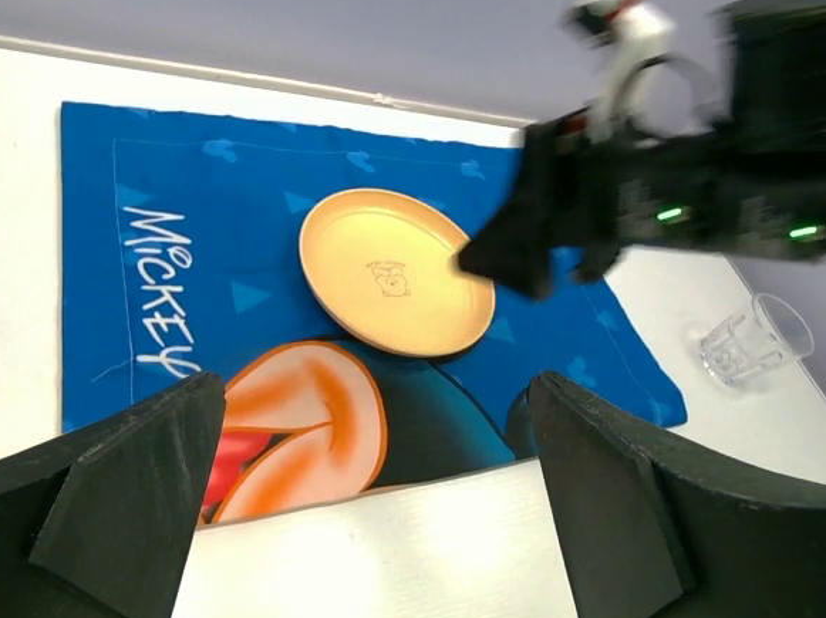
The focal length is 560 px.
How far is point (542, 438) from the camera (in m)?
0.139
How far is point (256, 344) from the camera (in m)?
0.453
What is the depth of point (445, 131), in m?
0.729
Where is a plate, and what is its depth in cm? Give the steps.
Position in the image: (376, 247)
Endpoints: (324, 200), (469, 346)
Apparent size = sqrt((469 - 324)^2 + (346 - 200)^2) = 206 px
Actual size: about 19.8 cm
Depth = focal length * actual size / apparent size = 560 * 19.8 / 206 = 53.8 cm
